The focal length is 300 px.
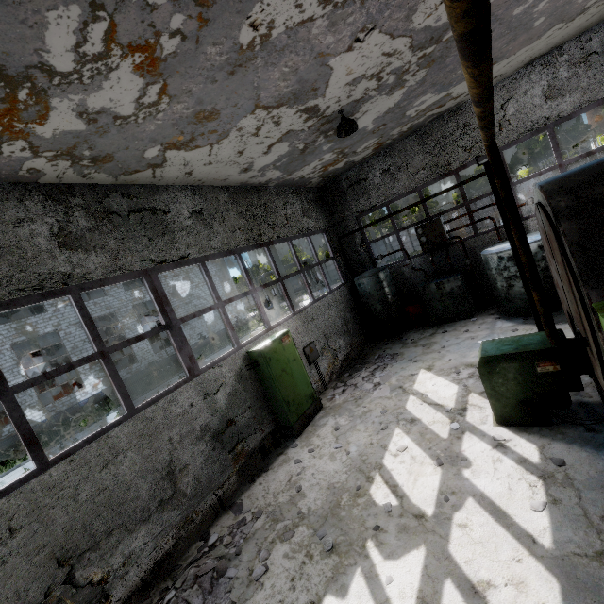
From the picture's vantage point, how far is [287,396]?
773 centimetres

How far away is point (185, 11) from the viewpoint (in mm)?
3254

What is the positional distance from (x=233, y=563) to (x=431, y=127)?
12969 mm

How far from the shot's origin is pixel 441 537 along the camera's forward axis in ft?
12.8

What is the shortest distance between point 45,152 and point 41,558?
567 cm

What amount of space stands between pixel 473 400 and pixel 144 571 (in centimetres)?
670

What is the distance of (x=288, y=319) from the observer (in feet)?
30.7

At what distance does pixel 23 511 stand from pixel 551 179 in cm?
842

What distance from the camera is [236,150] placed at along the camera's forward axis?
6812 millimetres

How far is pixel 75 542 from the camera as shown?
434cm

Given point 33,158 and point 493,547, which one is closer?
point 493,547

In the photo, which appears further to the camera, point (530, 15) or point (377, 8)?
point (530, 15)

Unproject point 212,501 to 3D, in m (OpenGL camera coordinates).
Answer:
(-1.78, -3.99, -6.03)

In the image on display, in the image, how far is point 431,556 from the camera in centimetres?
374

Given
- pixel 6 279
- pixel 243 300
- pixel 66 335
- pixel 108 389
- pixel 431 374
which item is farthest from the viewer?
pixel 243 300

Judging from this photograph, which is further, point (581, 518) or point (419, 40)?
point (419, 40)

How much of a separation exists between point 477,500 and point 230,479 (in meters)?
4.67

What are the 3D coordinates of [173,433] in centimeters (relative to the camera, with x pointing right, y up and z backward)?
(-246, -252, -577)

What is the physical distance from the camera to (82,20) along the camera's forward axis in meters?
2.93

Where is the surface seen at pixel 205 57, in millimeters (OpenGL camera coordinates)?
(-1264, 3199, -3945)

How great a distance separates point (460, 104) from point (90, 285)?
11755mm

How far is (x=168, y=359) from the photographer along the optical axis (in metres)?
25.8

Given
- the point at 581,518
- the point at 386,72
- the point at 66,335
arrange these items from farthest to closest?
the point at 66,335 → the point at 386,72 → the point at 581,518
